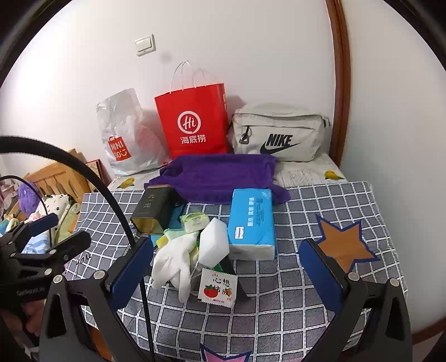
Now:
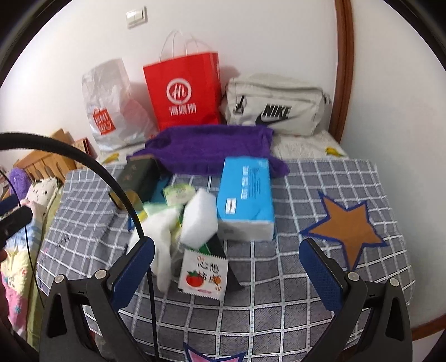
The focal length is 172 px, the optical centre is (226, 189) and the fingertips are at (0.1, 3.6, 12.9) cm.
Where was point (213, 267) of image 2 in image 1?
[225, 281]
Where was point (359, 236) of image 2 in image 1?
[351, 253]
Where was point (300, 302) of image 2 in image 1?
[297, 309]
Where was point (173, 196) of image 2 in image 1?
[190, 223]
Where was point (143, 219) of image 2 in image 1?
[164, 242]
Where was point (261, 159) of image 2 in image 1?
[264, 190]
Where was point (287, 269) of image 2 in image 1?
[286, 282]
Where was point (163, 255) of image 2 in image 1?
[184, 273]
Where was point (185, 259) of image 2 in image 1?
[203, 276]
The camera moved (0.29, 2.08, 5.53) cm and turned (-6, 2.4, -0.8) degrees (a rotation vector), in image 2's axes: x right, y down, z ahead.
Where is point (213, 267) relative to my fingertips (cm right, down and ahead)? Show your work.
Same point in image 1: (225, 281)
Lens distortion: too large to triangulate
Depth ~ 21.2 cm
Right of the camera ~ -1.7 cm
Down from the camera ~ 10.3 cm
Offset = (right, down, depth) - fingertips = (-1.7, 10.3, 21.2) - (0.1, 3.6, 12.9) = (-1.8, 6.7, 8.3) cm
Between the fingers? no
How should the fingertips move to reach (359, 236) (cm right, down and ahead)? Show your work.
Same point in image 1: (351, 253)
Lens distortion: noticeable, but triangulation still works here
With the camera's turn undone = (351, 253) rotated by (6, -2.4, 0.8) degrees = (336, 233)
Disparity in x = 336 - 359 = -23 px
Pixels from centre = 336 - 226 = 110 px
Depth = (focal length * move right - pixels from centre * move ahead) / disparity = (172 * 0.29 - 110 * 5.53) / (-23) = (49.88 - 608.3) / (-23) = -558.42 / (-23) = 24.3 cm
Right of the camera ~ 24.9 cm
Down from the camera ~ 8.8 cm
Offset = (right, down, depth) - fingertips = (24.9, 8.8, 24.3) - (0.1, 3.6, 12.9) = (24.8, 5.2, 11.4) cm
Between the fingers? no
